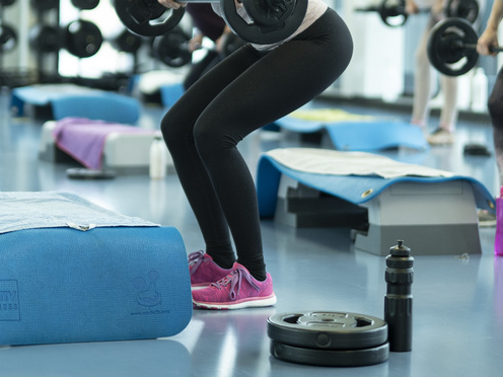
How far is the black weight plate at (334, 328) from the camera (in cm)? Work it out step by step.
Edge pixels: (266, 330), (387, 330)
Physical span ≈ 28.4 cm
Span in the image = 387 - 266 = 121 px
Focal length ≈ 1300 px
Distance = focal length · physical span / span in the image = 1300 · 28.4 / 121 = 305.1 cm
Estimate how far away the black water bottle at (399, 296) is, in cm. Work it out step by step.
Edge pixels: (399, 240), (398, 352)
Physical span ≈ 27.5 cm
Span in the image = √((399 - 398)² + (352 - 240)²) = 112 px
Distance = focal length · physical span / span in the image = 1300 · 27.5 / 112 = 319.2 cm
